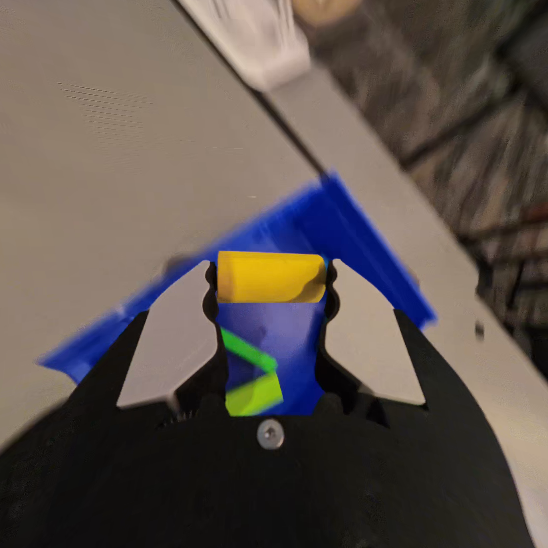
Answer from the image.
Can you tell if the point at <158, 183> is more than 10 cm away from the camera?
Yes.
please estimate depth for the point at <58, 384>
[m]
Roughly 0.209 m.
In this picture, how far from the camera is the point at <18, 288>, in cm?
Roughly 21.0 cm.
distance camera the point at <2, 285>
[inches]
Roughly 8.1 in.
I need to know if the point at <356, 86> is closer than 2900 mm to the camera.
Yes.
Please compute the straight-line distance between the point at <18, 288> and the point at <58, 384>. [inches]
Roughly 3.7 in.
